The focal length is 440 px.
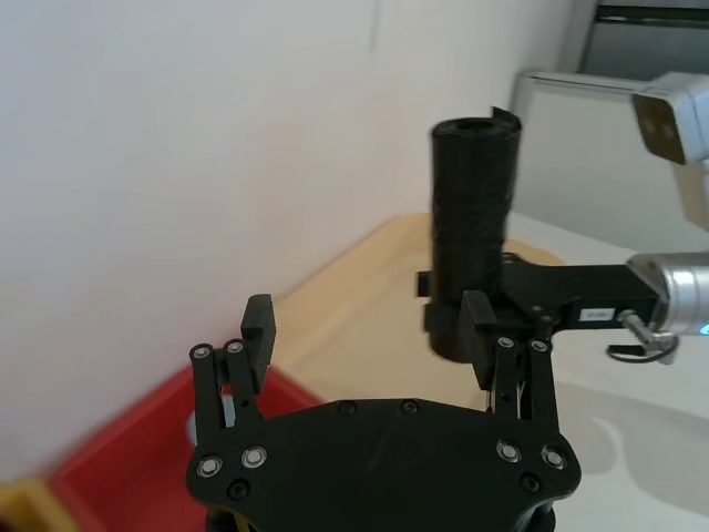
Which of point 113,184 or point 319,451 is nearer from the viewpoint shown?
point 319,451

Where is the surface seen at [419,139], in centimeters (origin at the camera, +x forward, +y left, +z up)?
(60.0, -9.1, 17.7)

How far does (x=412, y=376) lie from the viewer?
52.2 centimetres

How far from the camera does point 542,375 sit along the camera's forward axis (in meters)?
0.142

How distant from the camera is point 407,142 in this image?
1.903 ft

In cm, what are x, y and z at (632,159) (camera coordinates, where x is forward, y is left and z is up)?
(73.7, -47.6, 18.5)

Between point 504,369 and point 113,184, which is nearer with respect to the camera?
point 504,369

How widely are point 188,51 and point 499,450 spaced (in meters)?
0.322

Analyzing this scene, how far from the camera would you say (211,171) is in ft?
1.200

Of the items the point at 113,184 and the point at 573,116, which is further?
the point at 573,116

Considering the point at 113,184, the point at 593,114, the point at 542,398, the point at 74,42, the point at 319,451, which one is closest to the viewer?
the point at 319,451

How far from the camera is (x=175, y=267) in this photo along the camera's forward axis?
0.373m

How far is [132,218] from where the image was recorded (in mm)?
324

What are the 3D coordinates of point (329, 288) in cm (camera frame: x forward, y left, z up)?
(56.6, 3.1, -2.7)

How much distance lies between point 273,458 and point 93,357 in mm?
295

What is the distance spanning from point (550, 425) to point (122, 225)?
0.307m

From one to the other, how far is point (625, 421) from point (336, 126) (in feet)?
1.464

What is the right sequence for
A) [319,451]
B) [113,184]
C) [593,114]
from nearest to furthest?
[319,451]
[113,184]
[593,114]

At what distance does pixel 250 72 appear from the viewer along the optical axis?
1.170 ft

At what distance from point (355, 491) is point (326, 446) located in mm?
14

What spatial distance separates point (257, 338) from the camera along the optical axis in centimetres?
16.0

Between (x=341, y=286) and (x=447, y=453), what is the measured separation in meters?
0.481

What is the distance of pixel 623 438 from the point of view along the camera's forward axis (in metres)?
0.450
